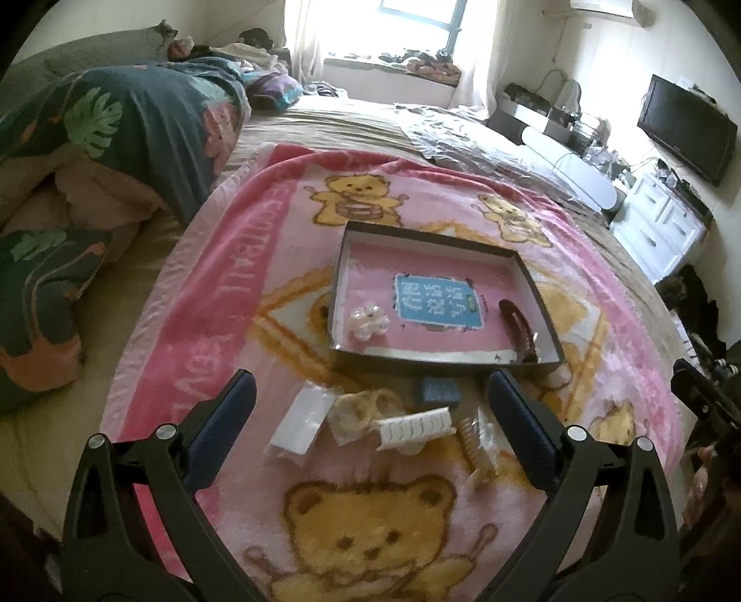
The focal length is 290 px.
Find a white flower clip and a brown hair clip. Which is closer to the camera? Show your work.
White flower clip: at (368, 321), depth ≈ 31.0 cm
Brown hair clip: at (519, 327), depth ≈ 34.9 cm
Compare the depths: 31.0 < 34.9
Closer to the camera: white flower clip
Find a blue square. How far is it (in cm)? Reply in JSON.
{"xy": [440, 390], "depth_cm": 26.9}
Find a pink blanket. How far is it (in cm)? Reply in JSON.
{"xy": [222, 301], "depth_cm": 33.1}
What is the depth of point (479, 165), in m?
0.806
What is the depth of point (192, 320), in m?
0.303
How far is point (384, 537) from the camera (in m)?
0.179
